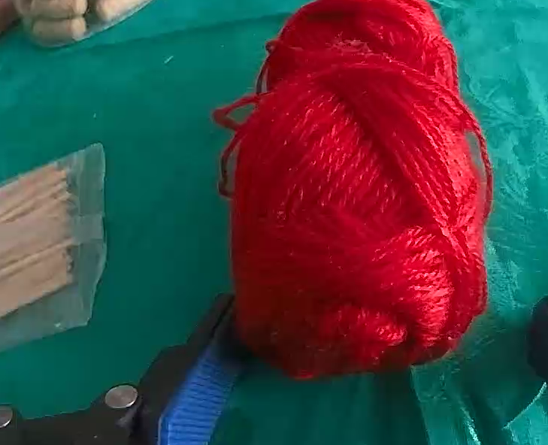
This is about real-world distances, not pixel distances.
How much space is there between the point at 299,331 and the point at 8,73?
0.807ft

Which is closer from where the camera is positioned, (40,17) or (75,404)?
(75,404)

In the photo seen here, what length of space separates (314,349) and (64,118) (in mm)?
165

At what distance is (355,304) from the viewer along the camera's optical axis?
3.25 inches

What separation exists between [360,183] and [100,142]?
0.433 ft

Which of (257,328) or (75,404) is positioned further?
(75,404)

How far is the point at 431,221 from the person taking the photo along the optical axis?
8.1cm

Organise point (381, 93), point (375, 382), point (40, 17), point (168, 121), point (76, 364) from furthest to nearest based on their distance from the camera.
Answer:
1. point (40, 17)
2. point (168, 121)
3. point (76, 364)
4. point (375, 382)
5. point (381, 93)

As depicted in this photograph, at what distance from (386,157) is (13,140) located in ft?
0.61

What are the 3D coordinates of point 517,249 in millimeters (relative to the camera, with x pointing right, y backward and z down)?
(67, -117, 8)

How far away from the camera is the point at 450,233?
0.265 feet

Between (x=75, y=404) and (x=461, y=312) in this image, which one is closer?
(x=461, y=312)

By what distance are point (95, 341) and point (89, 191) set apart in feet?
0.18

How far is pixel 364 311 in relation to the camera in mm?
82

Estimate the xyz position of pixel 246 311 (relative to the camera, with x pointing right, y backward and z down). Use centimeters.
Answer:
(-0.6, -9.3, 1.8)

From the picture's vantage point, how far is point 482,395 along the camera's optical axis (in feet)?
0.32

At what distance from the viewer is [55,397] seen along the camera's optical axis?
123 mm

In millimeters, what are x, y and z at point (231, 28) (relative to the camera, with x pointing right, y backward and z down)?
(-23, -206, -90)

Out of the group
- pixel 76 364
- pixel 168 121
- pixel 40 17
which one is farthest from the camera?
pixel 40 17

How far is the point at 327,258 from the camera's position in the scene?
0.08 metres

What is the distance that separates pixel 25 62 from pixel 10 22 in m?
0.07

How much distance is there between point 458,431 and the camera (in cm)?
9.5

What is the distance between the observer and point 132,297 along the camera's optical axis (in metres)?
0.14
